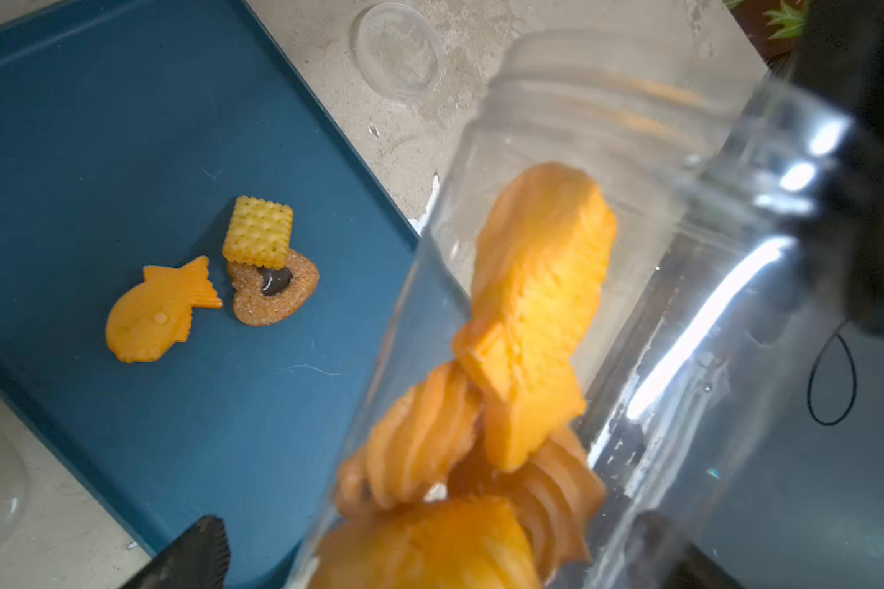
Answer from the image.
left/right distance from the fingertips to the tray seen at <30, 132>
About 0.213 m left, I think.
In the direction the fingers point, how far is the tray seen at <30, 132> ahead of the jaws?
0.175 m more.
